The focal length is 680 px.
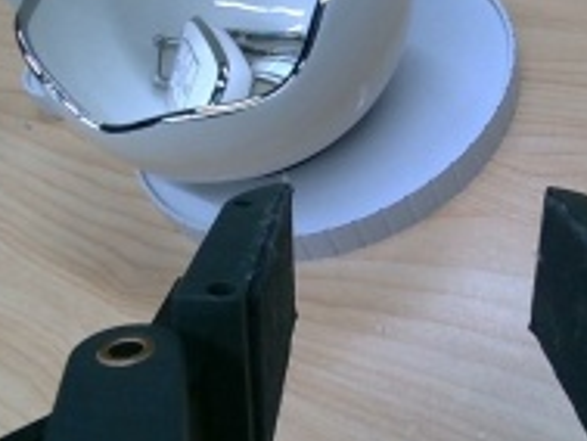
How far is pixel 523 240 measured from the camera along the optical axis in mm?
221

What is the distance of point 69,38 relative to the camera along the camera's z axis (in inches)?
10.29

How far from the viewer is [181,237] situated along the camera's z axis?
0.278m

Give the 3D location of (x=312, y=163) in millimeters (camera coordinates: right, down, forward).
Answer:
(8, -22, 258)

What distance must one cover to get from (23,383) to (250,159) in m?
0.124

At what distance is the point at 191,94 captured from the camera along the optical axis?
0.829 ft

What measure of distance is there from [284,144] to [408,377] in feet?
0.274

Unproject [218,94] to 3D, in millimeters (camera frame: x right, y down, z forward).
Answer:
(-25, -44, 237)

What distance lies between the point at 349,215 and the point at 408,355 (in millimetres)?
53

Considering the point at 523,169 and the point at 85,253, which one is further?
the point at 85,253

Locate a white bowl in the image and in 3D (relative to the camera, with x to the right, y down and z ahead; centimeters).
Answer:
(327, 79), at (1.1, -4.3, 20.4)

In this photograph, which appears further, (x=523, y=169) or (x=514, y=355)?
(x=523, y=169)

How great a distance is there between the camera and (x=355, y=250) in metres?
0.243

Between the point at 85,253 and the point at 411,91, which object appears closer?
the point at 411,91

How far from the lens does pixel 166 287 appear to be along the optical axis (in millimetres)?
265

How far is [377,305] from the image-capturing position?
0.745 feet

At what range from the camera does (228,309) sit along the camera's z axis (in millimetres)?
74

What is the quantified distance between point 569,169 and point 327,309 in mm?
99
